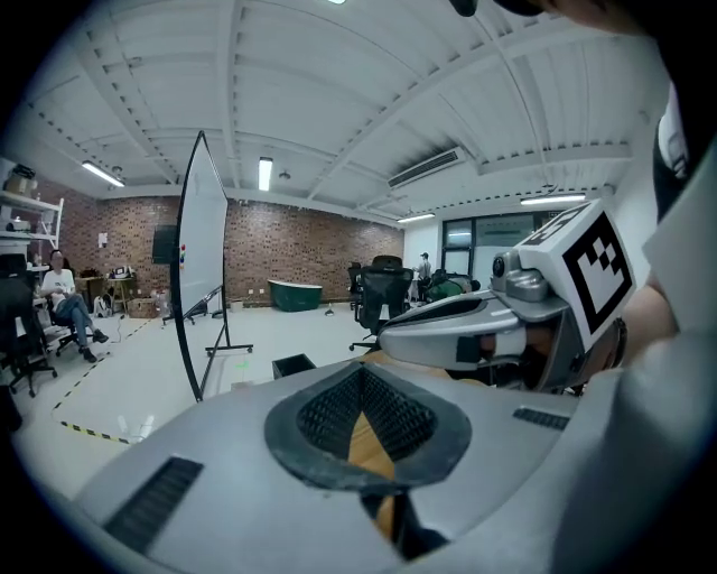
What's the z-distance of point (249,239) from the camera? ~334.9 centimetres
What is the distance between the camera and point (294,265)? ~398.7 centimetres
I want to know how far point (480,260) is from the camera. ~405.1 centimetres
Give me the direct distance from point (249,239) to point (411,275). ~356.1 centimetres
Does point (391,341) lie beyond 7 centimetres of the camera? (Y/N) Y
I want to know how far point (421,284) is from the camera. ~483.9 centimetres
